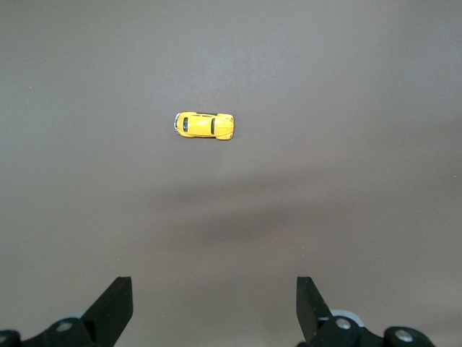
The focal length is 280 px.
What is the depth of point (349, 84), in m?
0.519
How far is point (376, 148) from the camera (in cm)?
54.7
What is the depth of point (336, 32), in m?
0.500
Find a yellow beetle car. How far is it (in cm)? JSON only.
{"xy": [191, 124], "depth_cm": 50.0}
